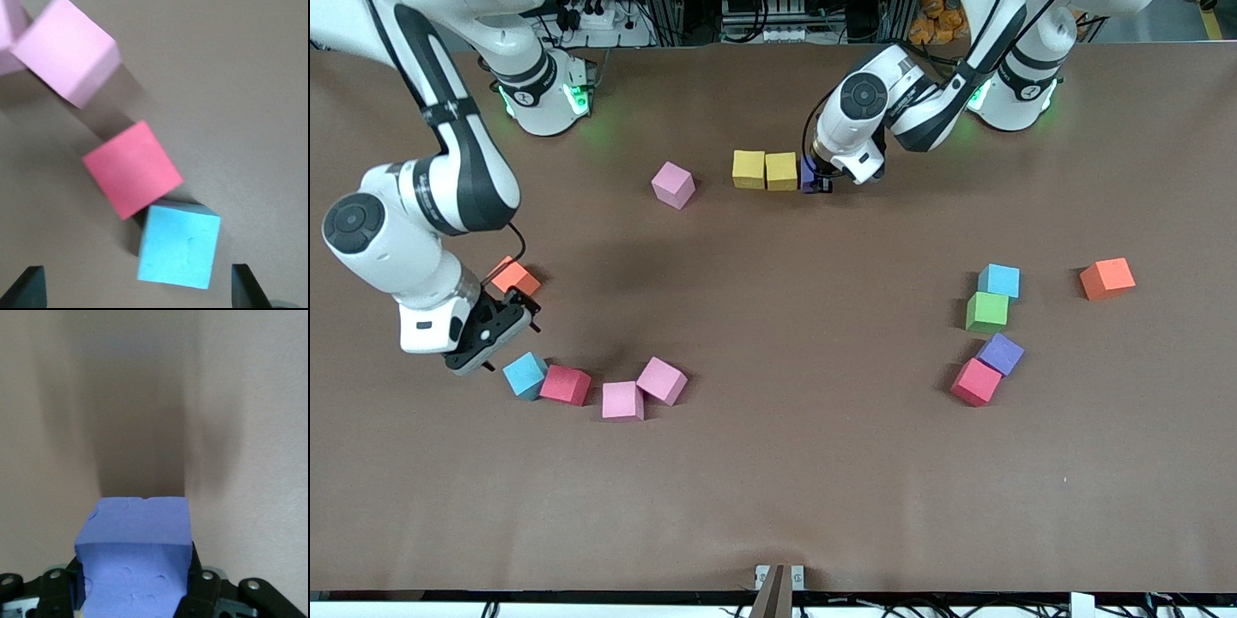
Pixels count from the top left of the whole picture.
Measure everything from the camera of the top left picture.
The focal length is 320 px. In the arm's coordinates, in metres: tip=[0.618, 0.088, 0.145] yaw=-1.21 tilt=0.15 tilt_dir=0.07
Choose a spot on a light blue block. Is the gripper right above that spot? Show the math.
Light blue block: at (180, 247)
Spot straight below the gripper: (141, 217)
Error right in the picture: about 0.032 m
Error up in the picture: about -0.014 m
Picture right, in the arm's axes = (cos(yaw), sin(yaw)) = (cos(-1.21), sin(-1.21)) = (0.353, -0.936)
Picture up, in the arm's axes = (-sin(yaw), cos(yaw)) = (0.936, 0.353)
Move = error right * picture right + error up * picture up = 0.032 * (0.353, -0.936) + (-0.014) * (0.936, 0.353) = (-0.002, -0.035) m
Goal = tip + move = (0.618, 0.088) + (-0.002, -0.035) = (0.616, 0.053) m
Distance to move = sqrt((-0.002)^2 + (-0.035)^2) = 0.035 m
Lined up (within 0.02 m)? 0.035 >= 0.02, so no
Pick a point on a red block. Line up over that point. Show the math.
Red block: at (132, 168)
Spot straight below the gripper: (141, 217)
Error right in the picture: about -0.007 m
Error up in the picture: about 0.051 m
Picture right, in the arm's axes = (cos(yaw), sin(yaw)) = (cos(-1.21), sin(-1.21)) = (0.353, -0.936)
Picture up, in the arm's axes = (-sin(yaw), cos(yaw)) = (0.936, 0.353)
Move = error right * picture right + error up * picture up = -0.007 * (0.353, -0.936) + 0.051 * (0.936, 0.353) = (0.045, 0.025) m
Goal = tip + move = (0.618, 0.088) + (0.045, 0.025) = (0.663, 0.113) m
Distance to move = sqrt(0.045^2 + 0.025^2) = 0.051 m
Lined up already (within 0.02 m)? 0.051 >= 0.02, so no
